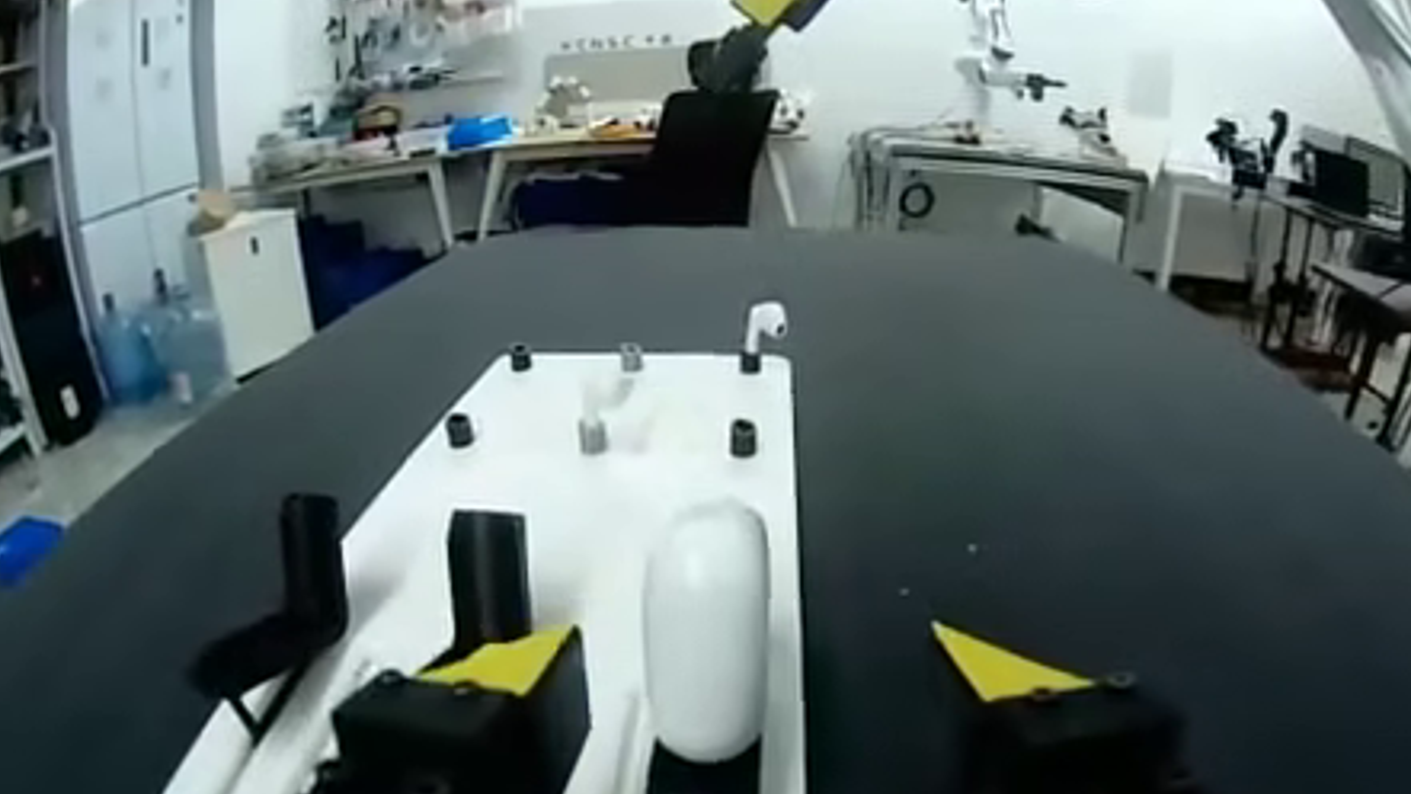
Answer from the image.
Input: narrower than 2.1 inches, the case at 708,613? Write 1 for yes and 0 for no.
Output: 1
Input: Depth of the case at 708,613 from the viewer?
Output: 4.4 inches
